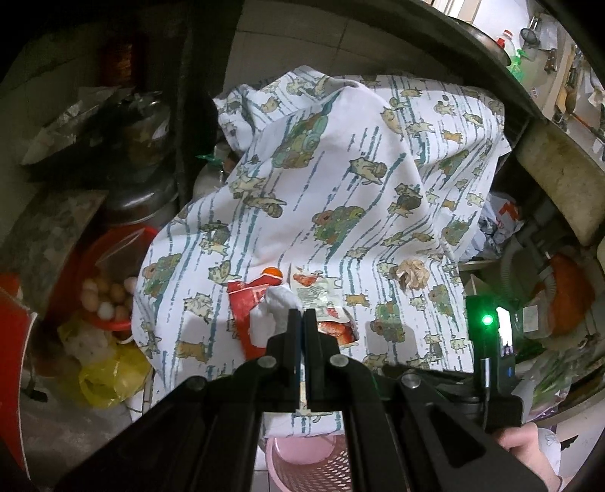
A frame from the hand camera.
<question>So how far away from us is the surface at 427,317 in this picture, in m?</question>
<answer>around 0.366m</answer>
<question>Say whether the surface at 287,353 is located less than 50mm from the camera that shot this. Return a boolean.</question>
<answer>false</answer>
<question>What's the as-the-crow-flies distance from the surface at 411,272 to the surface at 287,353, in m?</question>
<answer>around 0.343m</answer>
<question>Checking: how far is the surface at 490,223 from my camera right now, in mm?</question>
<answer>around 522mm</answer>
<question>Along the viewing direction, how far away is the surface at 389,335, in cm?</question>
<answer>around 32.4cm</answer>
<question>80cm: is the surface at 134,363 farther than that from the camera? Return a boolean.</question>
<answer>false</answer>
